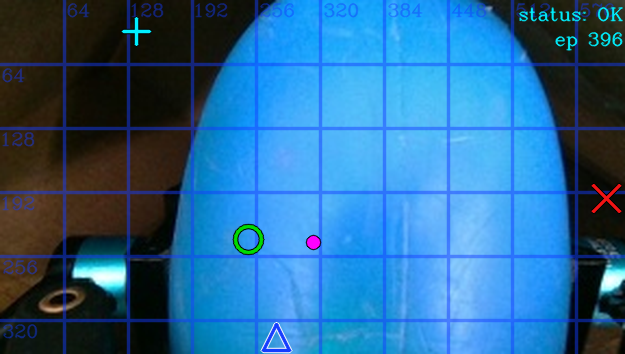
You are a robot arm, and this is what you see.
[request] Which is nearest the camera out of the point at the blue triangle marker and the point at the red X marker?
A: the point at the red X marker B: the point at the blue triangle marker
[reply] B
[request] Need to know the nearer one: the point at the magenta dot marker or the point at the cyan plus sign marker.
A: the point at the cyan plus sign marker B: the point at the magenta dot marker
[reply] B
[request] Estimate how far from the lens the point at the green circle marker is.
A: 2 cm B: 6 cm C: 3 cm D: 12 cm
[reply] B
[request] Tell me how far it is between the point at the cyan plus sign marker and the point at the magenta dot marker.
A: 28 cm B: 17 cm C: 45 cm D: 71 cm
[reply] B
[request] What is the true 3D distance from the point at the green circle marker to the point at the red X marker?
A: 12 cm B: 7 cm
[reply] A
